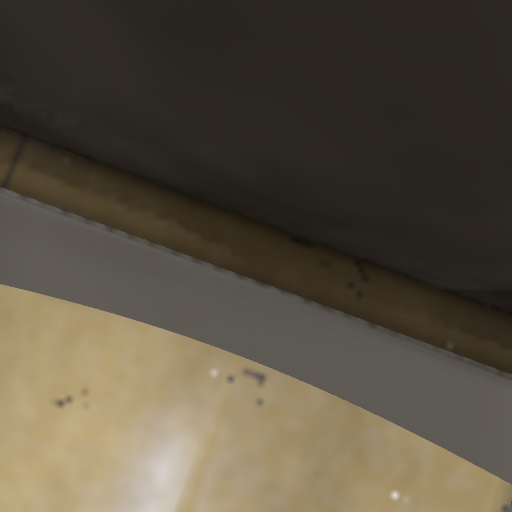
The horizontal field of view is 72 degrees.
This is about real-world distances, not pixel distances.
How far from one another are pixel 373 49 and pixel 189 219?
2.055 feet

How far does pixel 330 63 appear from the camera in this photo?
179 mm

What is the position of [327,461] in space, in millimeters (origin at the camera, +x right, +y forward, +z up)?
(152, 743, -436)

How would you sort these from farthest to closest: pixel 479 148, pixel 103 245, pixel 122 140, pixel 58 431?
pixel 58 431 → pixel 122 140 → pixel 479 148 → pixel 103 245

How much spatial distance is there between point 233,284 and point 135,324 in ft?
2.257

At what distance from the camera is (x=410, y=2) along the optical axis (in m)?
0.130

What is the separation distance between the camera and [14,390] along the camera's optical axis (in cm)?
72.1

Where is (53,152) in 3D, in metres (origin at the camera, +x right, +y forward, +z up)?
(-0.432, 0.748, 0.221)

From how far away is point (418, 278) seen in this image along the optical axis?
28.68 inches

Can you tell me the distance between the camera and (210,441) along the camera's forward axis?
0.734 metres

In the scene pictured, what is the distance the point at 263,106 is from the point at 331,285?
0.563 metres

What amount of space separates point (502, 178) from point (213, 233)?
584 millimetres

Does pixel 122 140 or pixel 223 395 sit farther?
pixel 223 395

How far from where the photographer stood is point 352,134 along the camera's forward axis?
241 mm

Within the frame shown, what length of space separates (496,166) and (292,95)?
0.134m

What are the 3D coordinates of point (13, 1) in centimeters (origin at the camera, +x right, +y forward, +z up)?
(-15.9, 23.0, 16.7)

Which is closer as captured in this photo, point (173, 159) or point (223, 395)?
point (173, 159)

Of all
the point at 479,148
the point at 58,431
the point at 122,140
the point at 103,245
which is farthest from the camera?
the point at 58,431

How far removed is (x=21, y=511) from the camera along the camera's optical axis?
0.711 m

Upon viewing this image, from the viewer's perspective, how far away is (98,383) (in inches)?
28.71

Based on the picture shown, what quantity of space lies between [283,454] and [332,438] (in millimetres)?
109

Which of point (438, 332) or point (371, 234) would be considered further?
point (438, 332)

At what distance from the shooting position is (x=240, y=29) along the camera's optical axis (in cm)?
17.8
